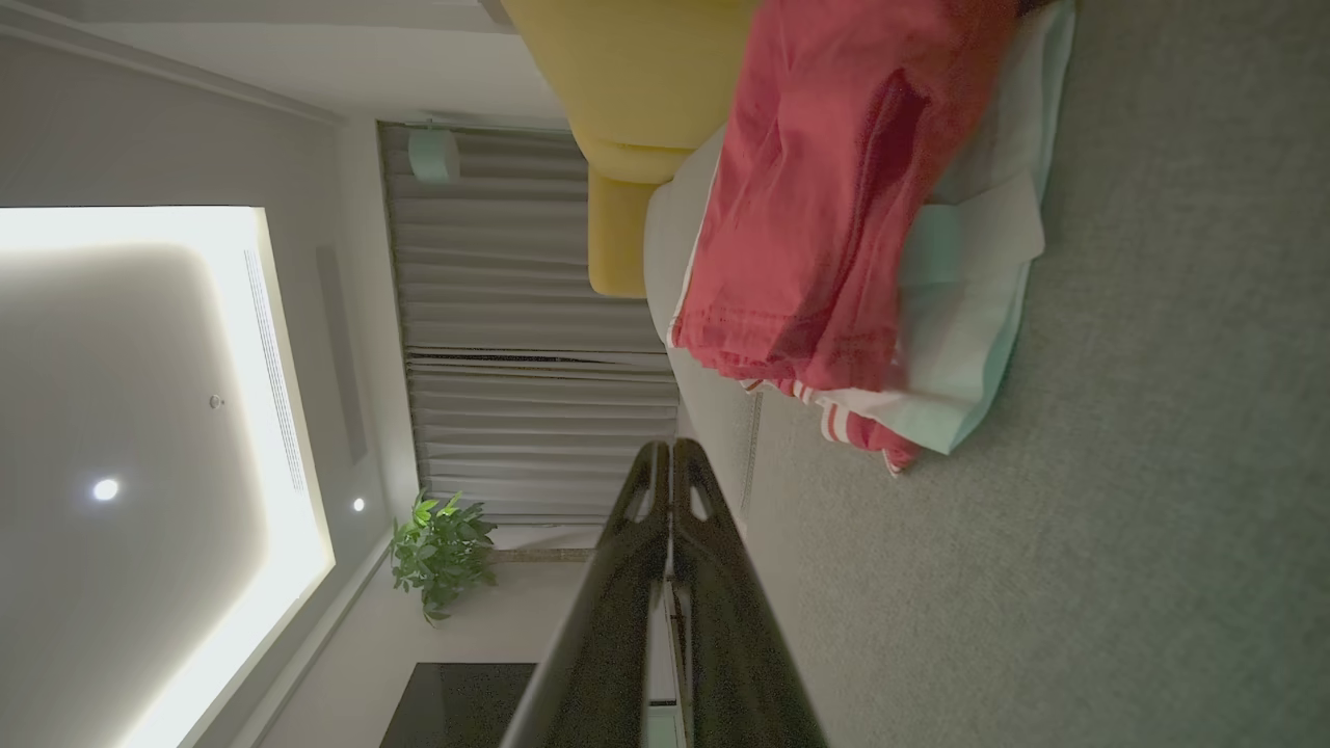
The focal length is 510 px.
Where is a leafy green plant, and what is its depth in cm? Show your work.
Position in the image: (441, 543)
Endpoints: (392, 556), (488, 555)
Size in the image = sqrt((488 - 392)^2 + (556 - 555)^2) = 96 px
True size: about 60.3 cm
Depth = focal length * true size / size in the image = 510 * 60.3 / 96 = 320.3 cm
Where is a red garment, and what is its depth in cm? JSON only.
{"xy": [870, 71], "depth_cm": 13.6}
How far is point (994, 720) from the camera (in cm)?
15.0
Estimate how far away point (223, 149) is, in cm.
229.1
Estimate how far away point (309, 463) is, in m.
3.00
